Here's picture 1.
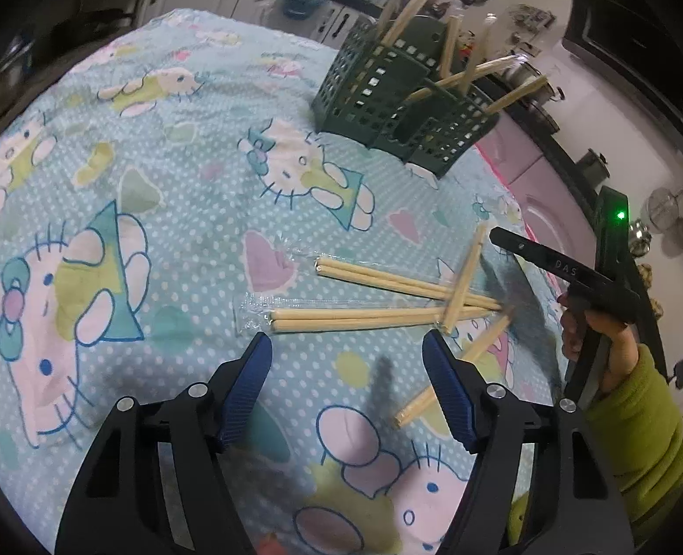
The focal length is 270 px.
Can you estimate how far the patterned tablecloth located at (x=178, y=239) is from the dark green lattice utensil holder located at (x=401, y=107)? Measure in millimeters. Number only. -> 222
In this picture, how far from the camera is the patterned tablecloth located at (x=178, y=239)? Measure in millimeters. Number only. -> 116
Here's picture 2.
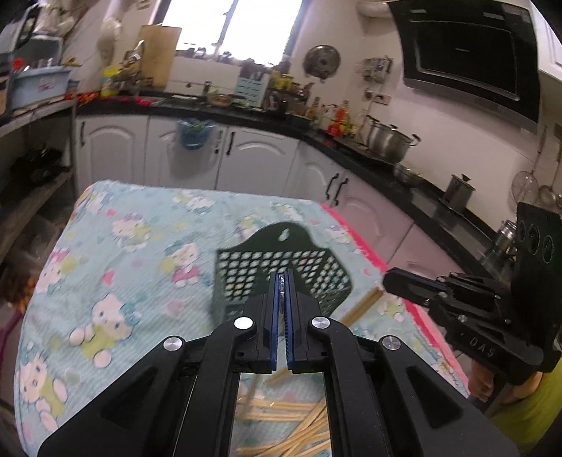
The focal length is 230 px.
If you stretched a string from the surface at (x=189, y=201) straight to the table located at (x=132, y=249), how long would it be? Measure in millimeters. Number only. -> 234
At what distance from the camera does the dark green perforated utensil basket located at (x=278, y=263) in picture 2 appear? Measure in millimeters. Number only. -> 316
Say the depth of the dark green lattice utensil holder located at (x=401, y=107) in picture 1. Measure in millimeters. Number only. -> 216
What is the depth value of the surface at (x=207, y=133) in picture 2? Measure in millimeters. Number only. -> 929
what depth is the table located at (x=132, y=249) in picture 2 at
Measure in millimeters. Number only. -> 355
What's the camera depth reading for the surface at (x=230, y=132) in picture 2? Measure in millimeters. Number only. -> 1045
